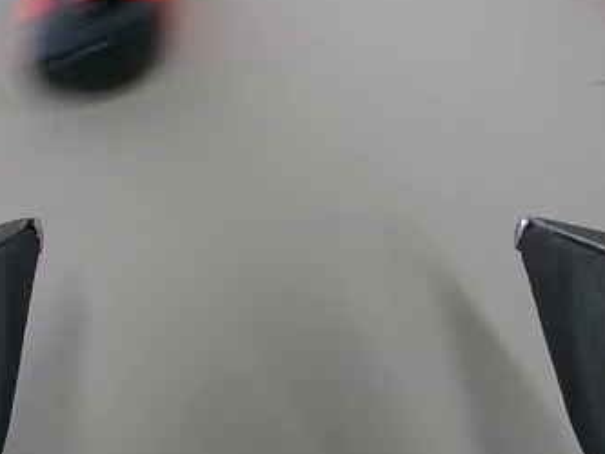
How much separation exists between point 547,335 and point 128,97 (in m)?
0.104

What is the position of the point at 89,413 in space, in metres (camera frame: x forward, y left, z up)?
(0.114, 0.034, -0.030)

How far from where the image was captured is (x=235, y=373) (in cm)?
12.0

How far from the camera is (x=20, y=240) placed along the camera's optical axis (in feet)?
0.314

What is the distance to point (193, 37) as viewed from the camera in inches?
6.83

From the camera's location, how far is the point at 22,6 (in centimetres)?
17.5

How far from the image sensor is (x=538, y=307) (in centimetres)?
10.5

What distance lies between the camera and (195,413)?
0.116 m

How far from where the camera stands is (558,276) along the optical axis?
3.89 inches

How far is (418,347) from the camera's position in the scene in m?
0.126

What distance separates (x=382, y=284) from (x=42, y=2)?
10.2cm

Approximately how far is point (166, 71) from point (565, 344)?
0.109m

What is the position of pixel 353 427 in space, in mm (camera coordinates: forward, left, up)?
(118, -8, -32)

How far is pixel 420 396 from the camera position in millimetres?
122

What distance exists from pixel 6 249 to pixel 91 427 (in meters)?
0.038

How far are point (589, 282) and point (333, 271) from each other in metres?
0.052

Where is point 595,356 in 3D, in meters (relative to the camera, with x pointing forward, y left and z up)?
(0.088, -0.034, -0.015)
